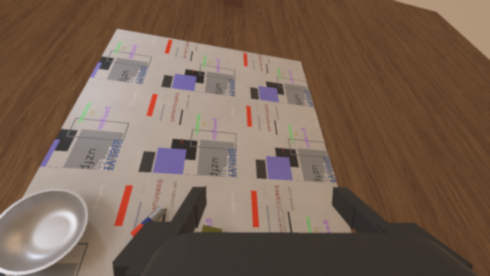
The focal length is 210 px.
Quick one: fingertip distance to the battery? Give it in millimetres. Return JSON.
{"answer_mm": 219}
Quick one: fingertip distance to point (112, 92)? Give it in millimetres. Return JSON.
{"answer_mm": 413}
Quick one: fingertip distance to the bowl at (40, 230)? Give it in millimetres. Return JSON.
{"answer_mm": 315}
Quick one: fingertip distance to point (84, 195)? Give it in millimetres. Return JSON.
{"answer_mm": 300}
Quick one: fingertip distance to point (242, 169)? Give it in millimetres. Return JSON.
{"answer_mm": 233}
